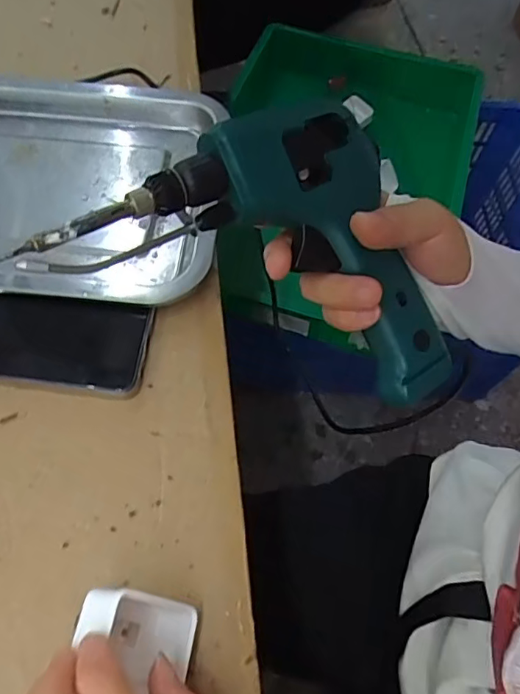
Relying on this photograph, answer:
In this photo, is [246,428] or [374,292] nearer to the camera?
[374,292]

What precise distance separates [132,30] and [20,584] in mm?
502

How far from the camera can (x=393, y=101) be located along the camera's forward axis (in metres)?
1.07

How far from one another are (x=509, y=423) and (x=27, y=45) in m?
1.13

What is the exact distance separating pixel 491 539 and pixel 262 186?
26.1 centimetres

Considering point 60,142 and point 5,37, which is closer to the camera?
point 60,142

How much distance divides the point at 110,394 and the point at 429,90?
0.97m

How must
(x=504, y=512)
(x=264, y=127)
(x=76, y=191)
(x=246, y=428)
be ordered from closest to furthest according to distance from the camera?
(x=264, y=127), (x=504, y=512), (x=76, y=191), (x=246, y=428)

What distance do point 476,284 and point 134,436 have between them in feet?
0.72

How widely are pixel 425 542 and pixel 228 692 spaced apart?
20.8cm

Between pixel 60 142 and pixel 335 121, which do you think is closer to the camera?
pixel 335 121

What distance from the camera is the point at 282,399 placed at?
1198 mm

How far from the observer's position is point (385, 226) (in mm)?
261

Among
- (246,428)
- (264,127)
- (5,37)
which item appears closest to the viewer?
(264,127)

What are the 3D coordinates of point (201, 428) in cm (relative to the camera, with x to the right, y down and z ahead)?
(-3.7, 5.0, 33.6)

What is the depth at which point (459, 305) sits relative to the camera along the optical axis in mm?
315

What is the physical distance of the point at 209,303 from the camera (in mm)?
373

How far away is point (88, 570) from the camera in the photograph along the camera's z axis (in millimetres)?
296

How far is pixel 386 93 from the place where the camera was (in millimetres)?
1045

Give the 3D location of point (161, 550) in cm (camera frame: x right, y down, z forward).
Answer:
(-5.5, 11.1, 30.4)

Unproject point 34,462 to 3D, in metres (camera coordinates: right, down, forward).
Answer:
(-0.134, 0.068, 0.318)

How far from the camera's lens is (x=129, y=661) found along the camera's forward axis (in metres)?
0.27

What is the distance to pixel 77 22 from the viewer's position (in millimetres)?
514
